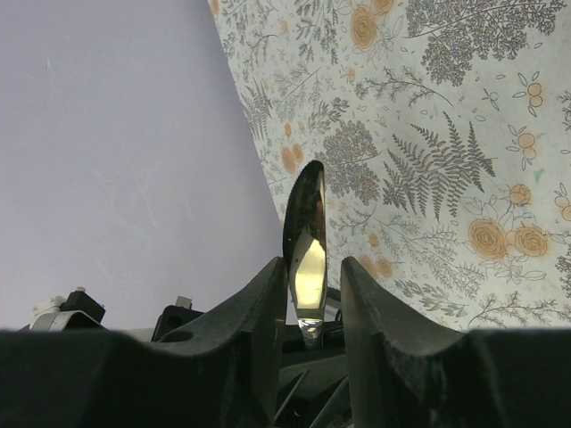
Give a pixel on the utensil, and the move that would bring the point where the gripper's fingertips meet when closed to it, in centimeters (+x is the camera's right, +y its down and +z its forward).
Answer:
[309,223], offset (-0.3, -1.7, -1.6)

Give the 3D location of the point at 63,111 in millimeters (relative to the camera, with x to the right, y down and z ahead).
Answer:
(-359, -166, 656)

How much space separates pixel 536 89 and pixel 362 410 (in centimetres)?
26.5

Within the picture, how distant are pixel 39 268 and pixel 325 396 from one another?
0.59m

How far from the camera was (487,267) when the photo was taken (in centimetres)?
34.1

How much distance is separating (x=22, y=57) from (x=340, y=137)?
52.4 centimetres

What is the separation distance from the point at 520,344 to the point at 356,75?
417 millimetres

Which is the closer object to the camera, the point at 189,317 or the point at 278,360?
the point at 278,360

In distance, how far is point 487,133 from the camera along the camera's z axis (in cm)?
29.6

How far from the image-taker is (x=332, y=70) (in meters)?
0.45

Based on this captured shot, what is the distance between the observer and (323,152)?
1.723ft

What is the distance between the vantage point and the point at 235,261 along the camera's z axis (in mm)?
772

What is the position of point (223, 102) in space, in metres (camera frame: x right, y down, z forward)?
(-0.118, -0.217, 0.763)

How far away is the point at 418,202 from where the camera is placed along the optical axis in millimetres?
394

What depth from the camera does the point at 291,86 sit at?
0.54 m

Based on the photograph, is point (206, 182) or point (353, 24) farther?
point (206, 182)

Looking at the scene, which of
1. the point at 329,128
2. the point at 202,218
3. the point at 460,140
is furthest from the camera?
the point at 202,218

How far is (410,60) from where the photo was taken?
34.0cm
